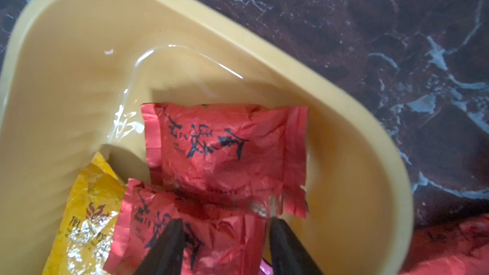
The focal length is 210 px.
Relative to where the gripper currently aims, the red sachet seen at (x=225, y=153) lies 0.1 centimeters left and 2.3 centimeters up.
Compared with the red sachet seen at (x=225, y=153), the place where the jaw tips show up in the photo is lower.
